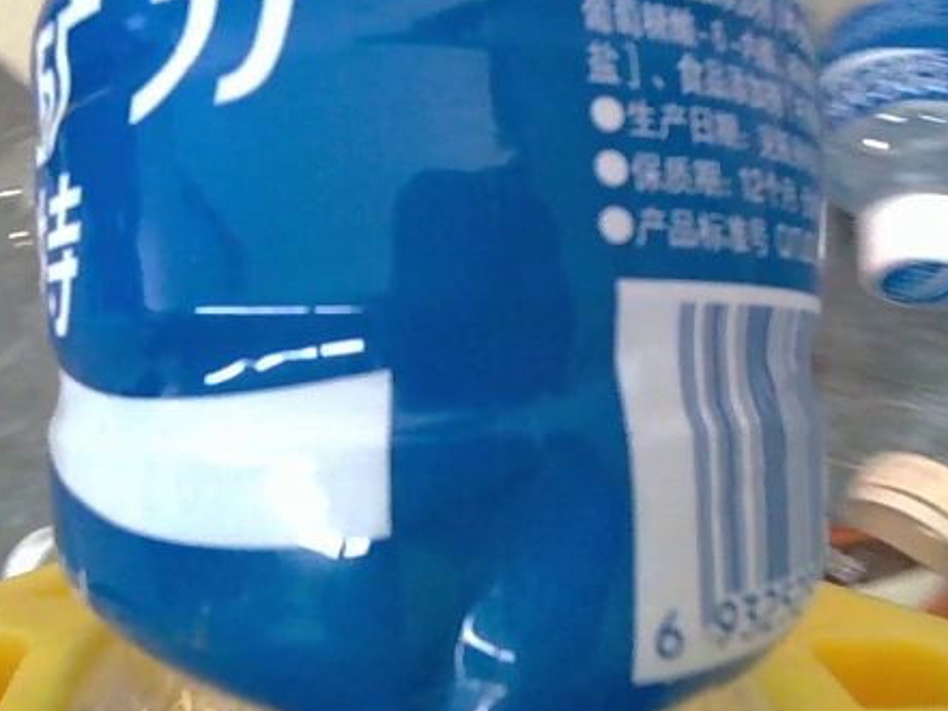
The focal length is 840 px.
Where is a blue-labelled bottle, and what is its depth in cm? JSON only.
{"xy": [377, 280], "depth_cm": 5.5}
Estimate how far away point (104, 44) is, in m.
0.062
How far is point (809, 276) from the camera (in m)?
0.071
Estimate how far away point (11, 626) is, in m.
0.072
